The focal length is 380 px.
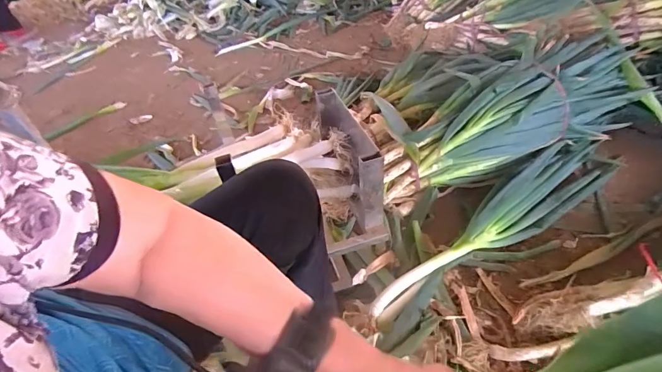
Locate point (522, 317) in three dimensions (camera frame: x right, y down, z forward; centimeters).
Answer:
(38.3, 26.3, 75.4)

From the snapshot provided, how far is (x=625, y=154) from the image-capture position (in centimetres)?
108.3

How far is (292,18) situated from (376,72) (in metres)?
0.793

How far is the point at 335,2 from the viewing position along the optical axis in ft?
6.876

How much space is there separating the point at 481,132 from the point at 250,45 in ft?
4.522

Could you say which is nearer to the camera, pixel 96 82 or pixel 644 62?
pixel 644 62

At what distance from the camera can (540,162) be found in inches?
40.81

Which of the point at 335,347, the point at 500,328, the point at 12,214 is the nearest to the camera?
the point at 12,214

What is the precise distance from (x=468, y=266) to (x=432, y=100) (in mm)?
533

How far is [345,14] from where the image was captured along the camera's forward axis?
205.2 centimetres

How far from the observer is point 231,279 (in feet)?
0.978

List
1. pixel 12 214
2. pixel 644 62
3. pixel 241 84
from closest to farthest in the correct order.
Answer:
pixel 12 214
pixel 644 62
pixel 241 84

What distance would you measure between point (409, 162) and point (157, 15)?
1862mm

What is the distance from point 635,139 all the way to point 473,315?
75.5cm

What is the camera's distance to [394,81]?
132.2 cm

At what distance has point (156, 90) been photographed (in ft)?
5.497

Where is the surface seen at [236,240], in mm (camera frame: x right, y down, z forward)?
(-81, 46, 321)

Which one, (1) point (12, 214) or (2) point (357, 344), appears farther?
(2) point (357, 344)

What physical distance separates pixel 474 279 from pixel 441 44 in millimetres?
961

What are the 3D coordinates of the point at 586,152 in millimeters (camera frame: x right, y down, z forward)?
(722, -95, 1067)

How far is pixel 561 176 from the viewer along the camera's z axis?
3.379 ft

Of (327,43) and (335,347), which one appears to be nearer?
(335,347)

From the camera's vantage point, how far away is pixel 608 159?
1063mm
